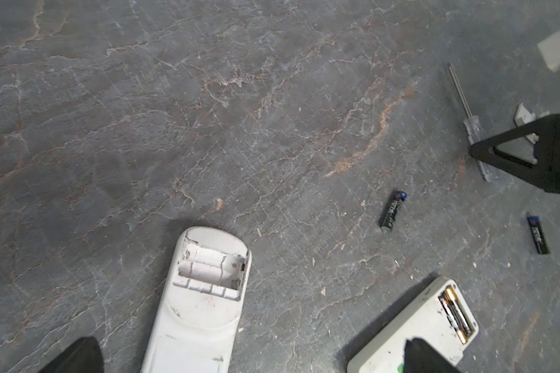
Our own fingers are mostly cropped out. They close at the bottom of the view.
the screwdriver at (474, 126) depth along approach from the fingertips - 30 centimeters
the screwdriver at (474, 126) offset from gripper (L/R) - Right by 28 centimeters
